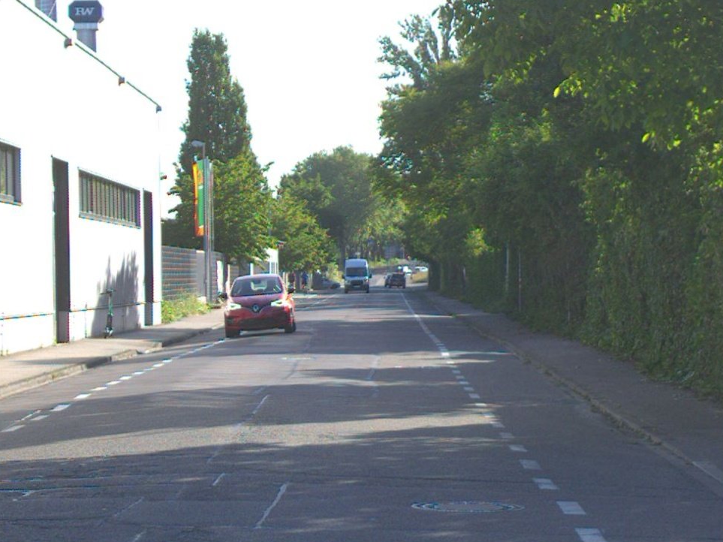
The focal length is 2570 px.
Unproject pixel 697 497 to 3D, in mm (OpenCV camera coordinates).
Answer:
(2503, 1675, 19269)

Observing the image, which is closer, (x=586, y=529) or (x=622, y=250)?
(x=586, y=529)

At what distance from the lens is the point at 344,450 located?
73.8 feet

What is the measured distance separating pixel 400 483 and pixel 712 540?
12.9 ft

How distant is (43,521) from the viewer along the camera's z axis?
54.0 feet

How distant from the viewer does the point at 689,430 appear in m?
26.7

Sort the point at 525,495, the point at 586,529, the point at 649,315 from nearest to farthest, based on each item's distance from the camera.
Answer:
the point at 586,529 → the point at 525,495 → the point at 649,315

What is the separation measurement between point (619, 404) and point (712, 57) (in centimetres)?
539

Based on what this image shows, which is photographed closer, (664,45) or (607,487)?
(607,487)

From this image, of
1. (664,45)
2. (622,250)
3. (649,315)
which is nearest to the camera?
(664,45)

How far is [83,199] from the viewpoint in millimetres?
61124

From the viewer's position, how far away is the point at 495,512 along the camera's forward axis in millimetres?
17490

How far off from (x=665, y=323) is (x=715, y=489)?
23168mm

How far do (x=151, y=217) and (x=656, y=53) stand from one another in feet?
173

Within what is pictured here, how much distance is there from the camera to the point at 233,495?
18.3m

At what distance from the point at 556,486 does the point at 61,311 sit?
36396 millimetres

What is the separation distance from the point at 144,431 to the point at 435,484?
706 centimetres

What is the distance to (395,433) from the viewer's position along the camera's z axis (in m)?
25.4

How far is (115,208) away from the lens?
6712cm

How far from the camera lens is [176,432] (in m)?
25.7

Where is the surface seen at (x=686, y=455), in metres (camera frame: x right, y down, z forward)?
(3.01, 1.69, 24.00)

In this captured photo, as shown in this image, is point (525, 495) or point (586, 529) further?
point (525, 495)

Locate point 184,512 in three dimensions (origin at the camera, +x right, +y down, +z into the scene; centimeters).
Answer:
(-116, 157, 1687)
